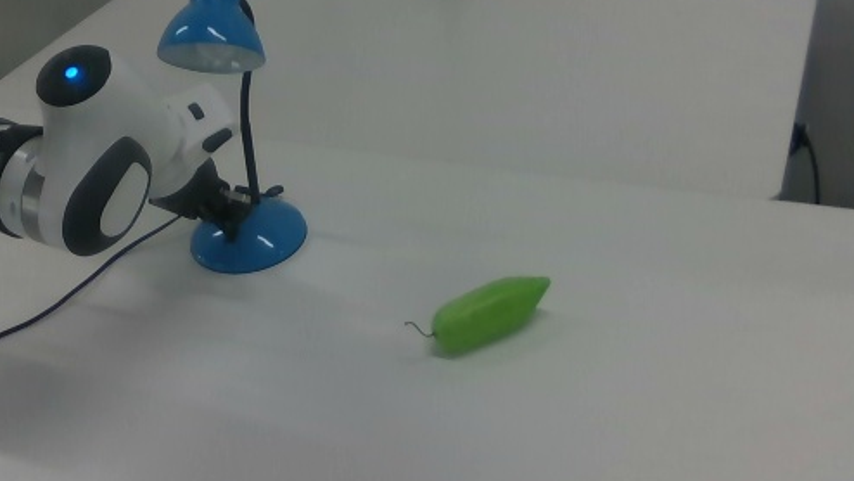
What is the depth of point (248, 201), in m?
1.114
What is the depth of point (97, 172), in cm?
90.5
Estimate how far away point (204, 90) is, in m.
1.042
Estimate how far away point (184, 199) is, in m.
1.062
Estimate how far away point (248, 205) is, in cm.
111.3
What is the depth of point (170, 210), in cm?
108.3
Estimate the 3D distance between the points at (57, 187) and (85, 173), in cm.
2.6
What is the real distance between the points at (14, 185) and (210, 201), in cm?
24.8
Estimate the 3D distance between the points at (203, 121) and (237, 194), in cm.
12.0
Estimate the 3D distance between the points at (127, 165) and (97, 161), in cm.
2.6
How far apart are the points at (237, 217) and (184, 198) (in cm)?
9.4
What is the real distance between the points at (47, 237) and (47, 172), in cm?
5.9
